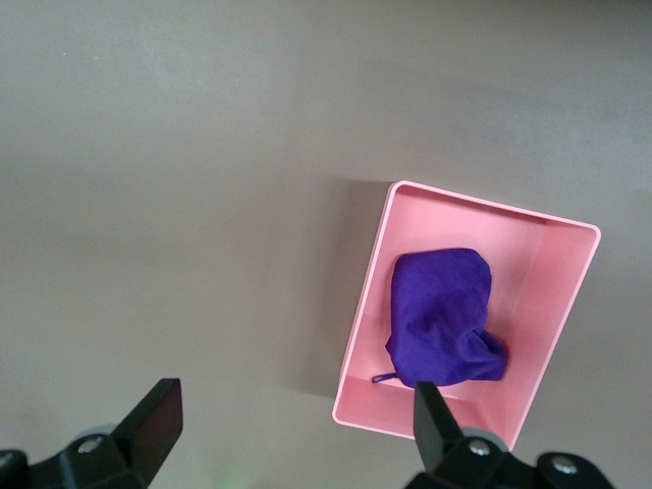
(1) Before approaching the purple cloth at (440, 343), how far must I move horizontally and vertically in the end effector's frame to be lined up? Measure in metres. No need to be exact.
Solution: right by 0.17 and down by 0.12
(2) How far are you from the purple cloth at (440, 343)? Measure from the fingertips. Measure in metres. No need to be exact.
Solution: 0.43
